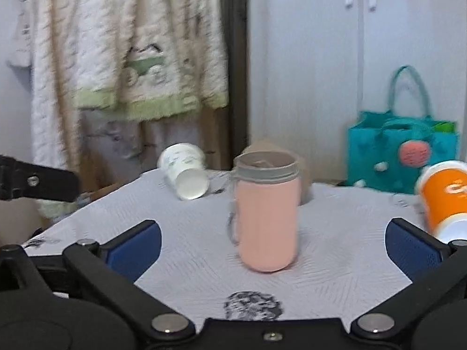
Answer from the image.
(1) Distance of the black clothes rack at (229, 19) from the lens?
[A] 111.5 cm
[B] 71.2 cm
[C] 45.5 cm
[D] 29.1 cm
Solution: A
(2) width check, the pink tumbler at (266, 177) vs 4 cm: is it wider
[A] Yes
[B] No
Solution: A
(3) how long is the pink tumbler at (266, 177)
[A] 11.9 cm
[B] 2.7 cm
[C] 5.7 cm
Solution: A
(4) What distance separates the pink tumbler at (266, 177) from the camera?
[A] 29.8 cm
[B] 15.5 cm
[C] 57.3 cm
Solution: A
